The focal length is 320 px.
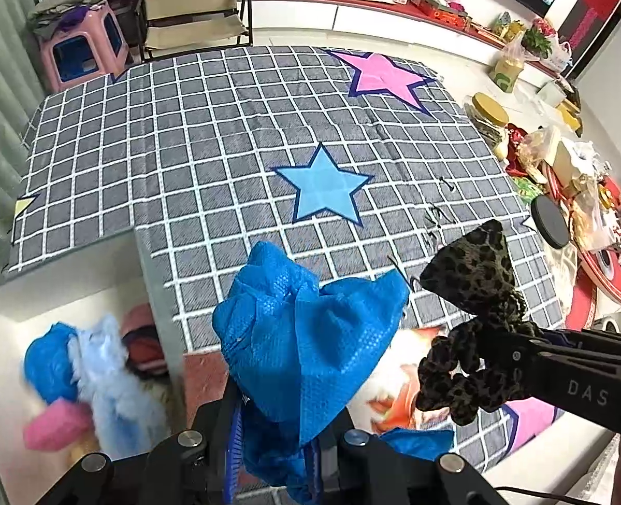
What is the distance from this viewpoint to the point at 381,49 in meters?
1.62

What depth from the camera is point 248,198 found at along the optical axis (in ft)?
1.21

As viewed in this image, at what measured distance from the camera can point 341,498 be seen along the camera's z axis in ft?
0.19

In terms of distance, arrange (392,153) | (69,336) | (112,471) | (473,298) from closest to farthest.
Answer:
(112,471) < (473,298) < (69,336) < (392,153)

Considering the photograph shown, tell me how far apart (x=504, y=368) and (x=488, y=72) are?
2.63m

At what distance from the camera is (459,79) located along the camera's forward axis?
1.67 meters

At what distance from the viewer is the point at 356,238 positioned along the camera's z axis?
37.5cm

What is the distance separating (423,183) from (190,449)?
445 millimetres

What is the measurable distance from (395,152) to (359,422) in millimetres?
369

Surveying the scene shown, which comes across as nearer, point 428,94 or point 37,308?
point 37,308

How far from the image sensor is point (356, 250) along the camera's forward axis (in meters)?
0.37

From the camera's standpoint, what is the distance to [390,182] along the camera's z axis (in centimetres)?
42.1

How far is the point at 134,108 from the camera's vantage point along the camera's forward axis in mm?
400

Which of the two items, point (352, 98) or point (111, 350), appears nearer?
point (111, 350)

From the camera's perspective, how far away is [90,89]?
40.1cm

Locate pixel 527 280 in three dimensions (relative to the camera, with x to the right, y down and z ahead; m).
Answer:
(0.341, 0.030, 0.412)

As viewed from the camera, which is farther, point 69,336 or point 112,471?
point 69,336

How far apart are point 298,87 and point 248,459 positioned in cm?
51.6

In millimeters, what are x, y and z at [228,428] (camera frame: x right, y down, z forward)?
(-21, 47, 74)

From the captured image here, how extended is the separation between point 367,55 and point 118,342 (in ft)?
2.12

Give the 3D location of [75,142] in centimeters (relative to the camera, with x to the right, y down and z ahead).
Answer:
(-33.9, -18.0, 35.8)

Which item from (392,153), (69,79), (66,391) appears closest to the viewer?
(66,391)

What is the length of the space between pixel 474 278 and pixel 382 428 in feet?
0.51
